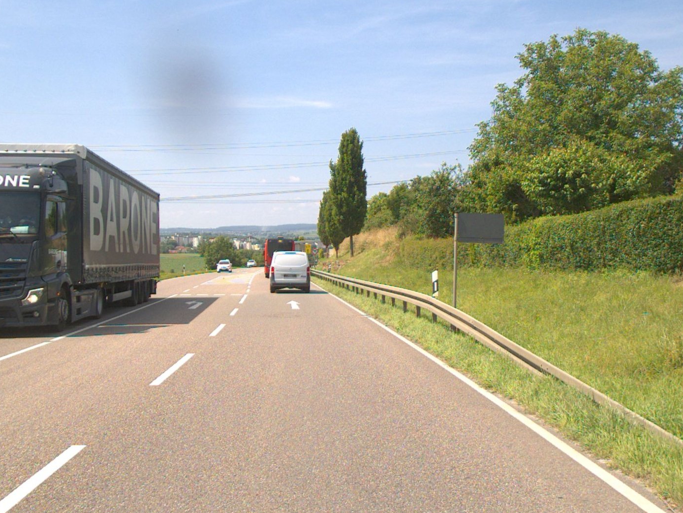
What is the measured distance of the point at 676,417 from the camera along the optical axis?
21.9 ft

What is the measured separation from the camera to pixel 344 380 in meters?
10.2

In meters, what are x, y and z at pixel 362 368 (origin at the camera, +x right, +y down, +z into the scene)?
(0.30, 1.52, 11.33)

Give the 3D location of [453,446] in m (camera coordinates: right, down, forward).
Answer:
(0.92, 1.48, 6.54)

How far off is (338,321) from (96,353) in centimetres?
803

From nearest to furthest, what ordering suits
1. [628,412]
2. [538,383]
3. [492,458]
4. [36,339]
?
[492,458], [628,412], [538,383], [36,339]

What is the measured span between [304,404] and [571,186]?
17.5m

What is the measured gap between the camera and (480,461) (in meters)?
6.11

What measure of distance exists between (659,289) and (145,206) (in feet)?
62.5

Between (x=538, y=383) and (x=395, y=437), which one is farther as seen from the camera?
(x=538, y=383)

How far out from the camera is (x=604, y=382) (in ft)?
27.8

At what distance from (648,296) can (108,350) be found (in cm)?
920

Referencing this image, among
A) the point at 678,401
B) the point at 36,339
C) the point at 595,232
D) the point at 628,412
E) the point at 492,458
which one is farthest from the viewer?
the point at 595,232

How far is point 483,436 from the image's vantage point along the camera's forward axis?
6.88 metres

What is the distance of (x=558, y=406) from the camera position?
7671mm

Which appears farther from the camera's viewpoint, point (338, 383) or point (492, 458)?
point (338, 383)

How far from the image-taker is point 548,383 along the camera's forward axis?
8499 mm

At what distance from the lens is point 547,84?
144ft

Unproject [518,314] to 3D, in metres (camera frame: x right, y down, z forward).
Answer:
(3.64, 1.13, 16.36)

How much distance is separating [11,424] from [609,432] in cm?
533

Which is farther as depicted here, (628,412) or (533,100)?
(533,100)

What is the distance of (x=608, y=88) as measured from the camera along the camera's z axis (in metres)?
42.0

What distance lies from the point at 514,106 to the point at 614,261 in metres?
27.6
